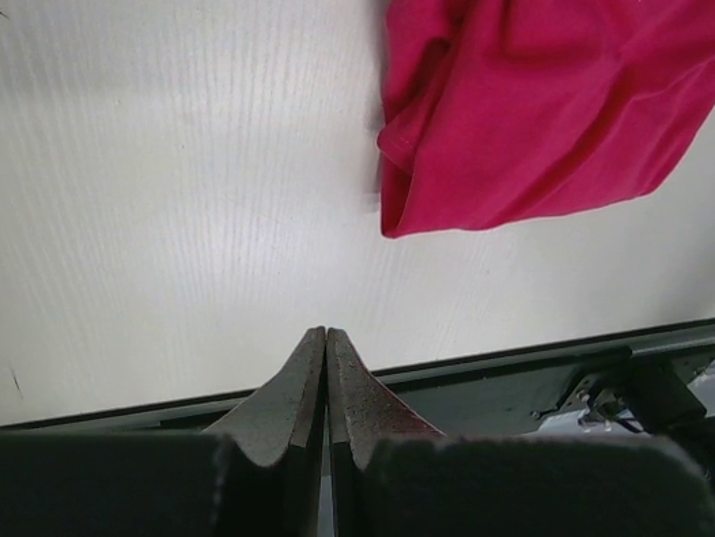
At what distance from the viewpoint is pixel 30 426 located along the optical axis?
13.95 inches

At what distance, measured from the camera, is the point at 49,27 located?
201 mm

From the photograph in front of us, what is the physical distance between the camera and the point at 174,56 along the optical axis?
0.732 ft

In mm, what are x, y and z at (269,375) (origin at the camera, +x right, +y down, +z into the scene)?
(-67, 81, 400)

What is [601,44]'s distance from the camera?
22.8 cm

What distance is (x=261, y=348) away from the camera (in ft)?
1.229

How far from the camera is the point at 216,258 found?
1.002ft

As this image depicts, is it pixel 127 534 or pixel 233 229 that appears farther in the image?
pixel 233 229

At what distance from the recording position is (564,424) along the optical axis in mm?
645

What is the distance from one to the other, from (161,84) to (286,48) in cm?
5.7

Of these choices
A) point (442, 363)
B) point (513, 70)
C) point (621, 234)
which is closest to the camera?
point (513, 70)

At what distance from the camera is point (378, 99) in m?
0.269

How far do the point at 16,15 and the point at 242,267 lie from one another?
16.6 centimetres

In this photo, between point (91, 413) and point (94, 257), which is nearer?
point (94, 257)

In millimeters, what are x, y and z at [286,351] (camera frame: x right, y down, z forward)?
(-52, 60, 386)

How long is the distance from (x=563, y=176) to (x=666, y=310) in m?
0.330

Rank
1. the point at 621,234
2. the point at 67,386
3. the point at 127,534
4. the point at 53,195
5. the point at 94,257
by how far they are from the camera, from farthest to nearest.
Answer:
the point at 621,234, the point at 67,386, the point at 94,257, the point at 53,195, the point at 127,534

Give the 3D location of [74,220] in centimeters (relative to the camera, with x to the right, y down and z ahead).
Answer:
(-14.2, -2.4, 26.0)

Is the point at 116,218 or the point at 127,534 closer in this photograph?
the point at 127,534

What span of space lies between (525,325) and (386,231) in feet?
0.722

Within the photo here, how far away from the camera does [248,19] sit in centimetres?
22.3

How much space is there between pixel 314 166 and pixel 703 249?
1.220 ft

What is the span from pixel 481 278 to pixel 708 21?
20.4 centimetres
